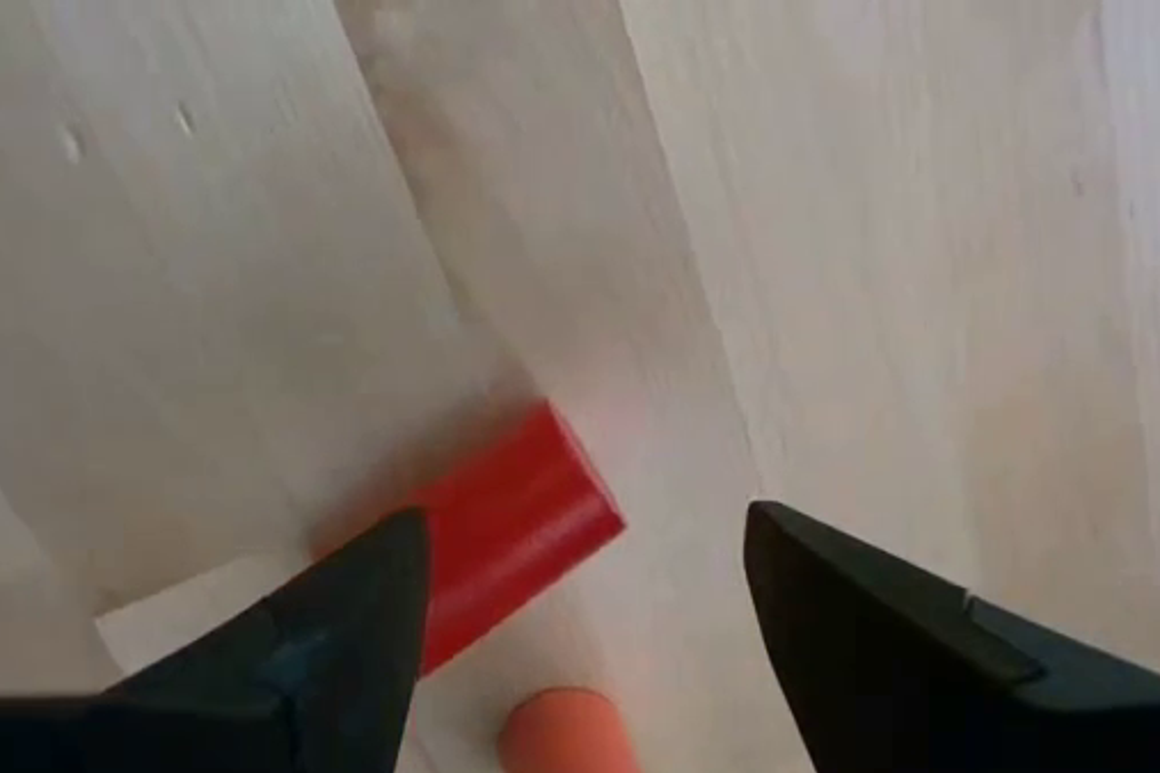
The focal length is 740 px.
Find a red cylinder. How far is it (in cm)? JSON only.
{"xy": [483, 538], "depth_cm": 13.2}
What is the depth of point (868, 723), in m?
0.08
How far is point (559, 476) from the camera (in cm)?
13.4
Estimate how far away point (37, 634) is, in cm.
14.9
